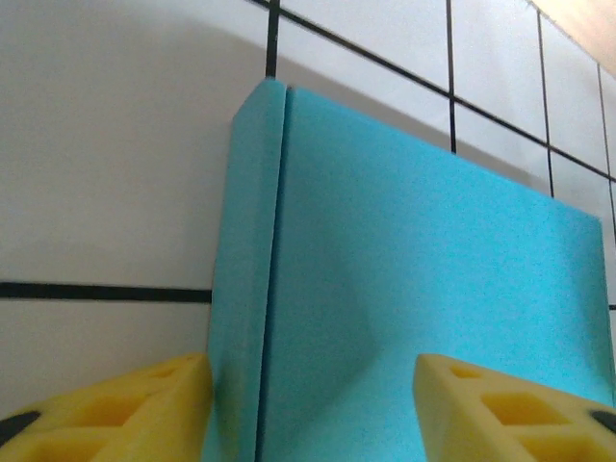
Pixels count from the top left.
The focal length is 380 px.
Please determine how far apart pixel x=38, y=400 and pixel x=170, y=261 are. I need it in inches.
Best guess: 1.7 inches.
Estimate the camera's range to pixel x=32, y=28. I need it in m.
It's roughly 0.091 meters from the lens.
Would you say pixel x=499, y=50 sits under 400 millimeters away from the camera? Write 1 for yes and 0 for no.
1
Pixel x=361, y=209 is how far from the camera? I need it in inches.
Close to 4.1 inches.
